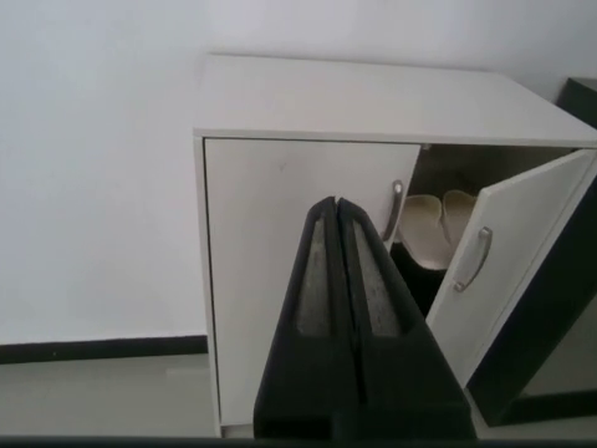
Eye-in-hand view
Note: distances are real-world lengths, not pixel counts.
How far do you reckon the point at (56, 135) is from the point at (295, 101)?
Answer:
Straight line: 42.2 cm.
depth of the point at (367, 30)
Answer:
61.8 cm.
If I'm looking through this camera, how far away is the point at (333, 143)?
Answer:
I'd estimate 41.8 cm.
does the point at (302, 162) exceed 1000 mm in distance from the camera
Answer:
No.
